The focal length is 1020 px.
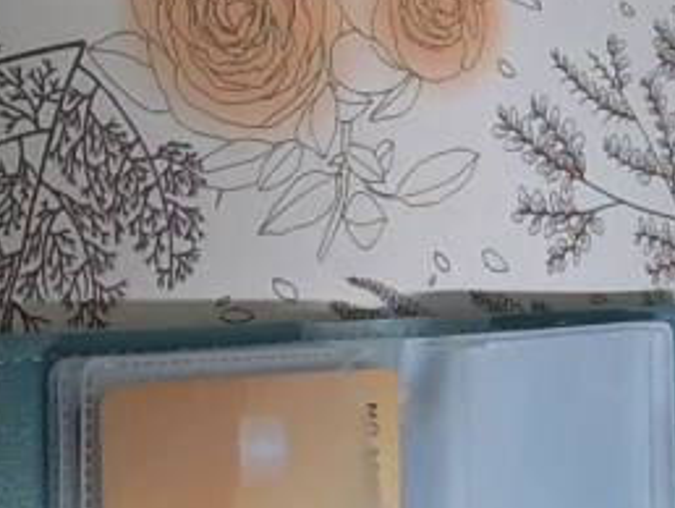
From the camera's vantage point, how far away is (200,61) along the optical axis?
16.4cm

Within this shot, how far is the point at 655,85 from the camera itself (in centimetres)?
23.0

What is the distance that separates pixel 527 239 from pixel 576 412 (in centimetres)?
3.4

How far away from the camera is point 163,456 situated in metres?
0.145

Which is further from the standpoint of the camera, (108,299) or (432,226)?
(432,226)

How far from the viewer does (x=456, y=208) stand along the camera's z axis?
0.196 m

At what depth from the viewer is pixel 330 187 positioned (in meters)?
0.179

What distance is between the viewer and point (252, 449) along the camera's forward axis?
0.153m

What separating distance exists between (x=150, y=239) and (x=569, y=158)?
0.094 metres

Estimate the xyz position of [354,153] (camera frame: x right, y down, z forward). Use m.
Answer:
(0.002, -0.018, 0.182)

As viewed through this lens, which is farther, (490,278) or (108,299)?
(490,278)

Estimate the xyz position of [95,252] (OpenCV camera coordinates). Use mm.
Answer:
(-37, 0, 152)

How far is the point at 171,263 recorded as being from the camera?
160mm

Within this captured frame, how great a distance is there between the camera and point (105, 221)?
15.3cm

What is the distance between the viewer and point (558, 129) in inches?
8.35

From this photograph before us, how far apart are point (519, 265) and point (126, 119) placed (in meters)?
0.086

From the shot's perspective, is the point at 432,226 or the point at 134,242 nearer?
the point at 134,242

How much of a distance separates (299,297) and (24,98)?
0.057 m

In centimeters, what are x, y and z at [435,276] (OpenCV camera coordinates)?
(1.7, 0.4, 19.2)

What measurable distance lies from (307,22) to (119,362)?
0.227ft

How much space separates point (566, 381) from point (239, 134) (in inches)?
3.10
